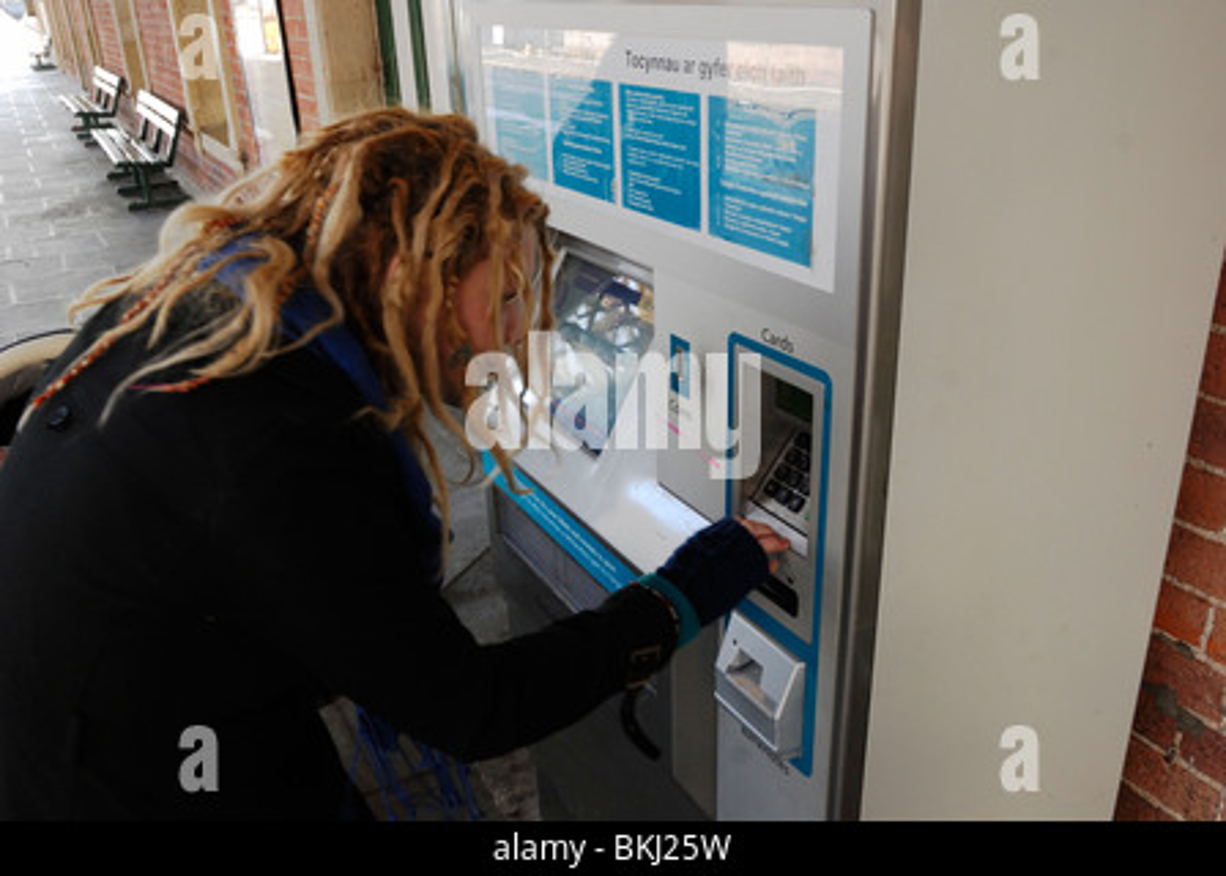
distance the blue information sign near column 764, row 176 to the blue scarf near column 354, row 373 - 0.5 metres
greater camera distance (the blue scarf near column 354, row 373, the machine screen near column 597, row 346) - the machine screen
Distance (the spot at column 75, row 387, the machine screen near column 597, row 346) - 0.8 metres
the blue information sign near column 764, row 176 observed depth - 1.8 metres
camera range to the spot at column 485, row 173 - 1.7 metres
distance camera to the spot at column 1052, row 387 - 1.7 metres
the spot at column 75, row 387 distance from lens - 1.7 metres
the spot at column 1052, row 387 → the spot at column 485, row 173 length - 0.6 metres
